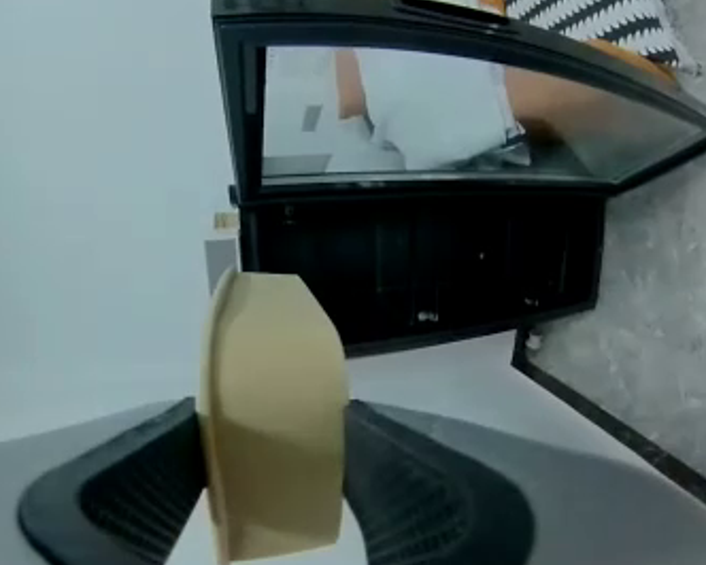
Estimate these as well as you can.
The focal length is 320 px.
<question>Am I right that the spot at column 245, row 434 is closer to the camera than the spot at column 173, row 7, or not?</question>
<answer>yes</answer>
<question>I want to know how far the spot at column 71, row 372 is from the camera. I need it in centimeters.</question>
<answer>83.0 cm</answer>
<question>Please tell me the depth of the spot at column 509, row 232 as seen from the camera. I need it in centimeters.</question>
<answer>97.3 cm</answer>
